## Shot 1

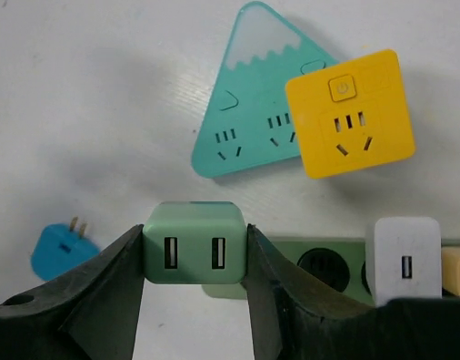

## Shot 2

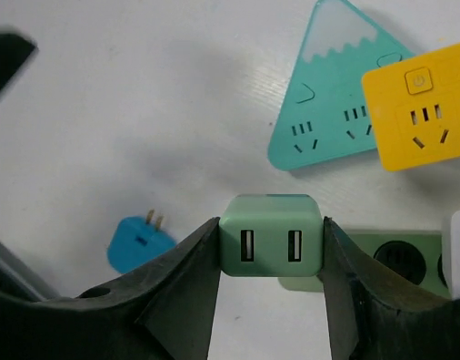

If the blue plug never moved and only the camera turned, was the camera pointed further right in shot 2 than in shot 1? No
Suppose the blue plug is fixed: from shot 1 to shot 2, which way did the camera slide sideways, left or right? Left
